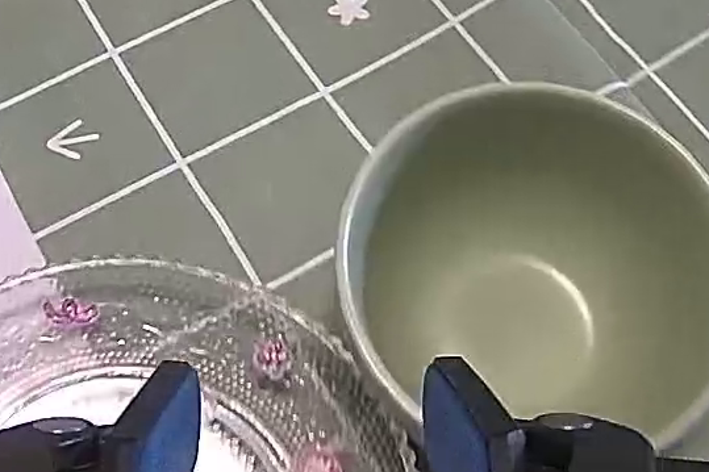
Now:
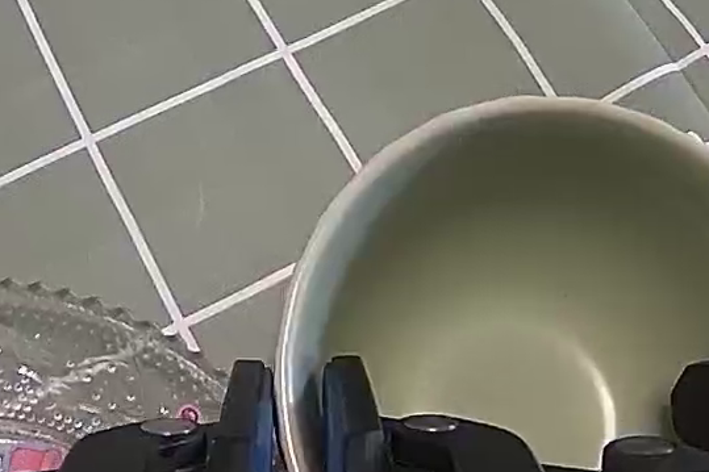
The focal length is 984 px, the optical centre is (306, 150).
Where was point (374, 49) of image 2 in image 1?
[391, 86]
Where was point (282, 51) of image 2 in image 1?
[322, 92]
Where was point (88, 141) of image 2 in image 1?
[181, 163]
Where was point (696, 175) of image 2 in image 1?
[628, 139]
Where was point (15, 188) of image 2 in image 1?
[128, 200]
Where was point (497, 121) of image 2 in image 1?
[482, 110]
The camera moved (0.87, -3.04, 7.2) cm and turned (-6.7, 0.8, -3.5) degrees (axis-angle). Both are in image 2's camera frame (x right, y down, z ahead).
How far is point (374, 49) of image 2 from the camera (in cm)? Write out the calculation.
Same point in image 1: (391, 86)
Lens distortion: small
Corrected for the turn = (391, 86) rotated by (6.7, -0.8, 3.5) degrees = (386, -26)
Disparity in y = -26 − 49 = -75 px
Pixels from centre = -26 − 150 = -176 px
Depth = (focal length × move down − pixels from centre × move ahead) / disparity = (984 × (-3.04) − (-176) × 7.2) / (-75) = (-2991.36 − (-1267.2)) / (-75) = -1724.16 / (-75) = 23.0 cm
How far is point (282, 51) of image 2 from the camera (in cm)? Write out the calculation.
Same point in image 1: (322, 92)
Lens distortion: small
Corrected for the turn = (322, 92) rotated by (6.7, -0.8, 3.5) degrees = (315, -24)
Disparity in y = -24 − 51 = -75 px
Pixels from centre = -24 − 150 = -174 px
Depth = (focal length × move down − pixels from centre × move ahead) / disparity = (984 × (-3.04) − (-174) × 7.2) / (-75) = (-2991.36 − (-1252.8)) / (-75) = -1738.56 / (-75) = 23.2 cm
